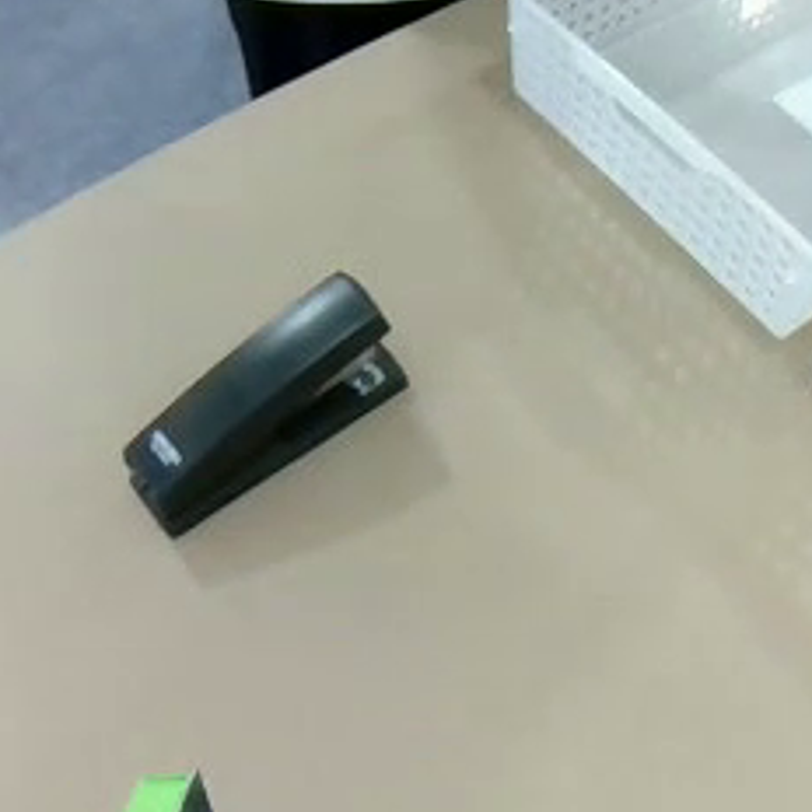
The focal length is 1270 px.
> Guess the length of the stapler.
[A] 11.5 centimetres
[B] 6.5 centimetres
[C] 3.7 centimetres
A
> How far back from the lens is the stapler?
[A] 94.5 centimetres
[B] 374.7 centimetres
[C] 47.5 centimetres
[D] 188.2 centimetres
C
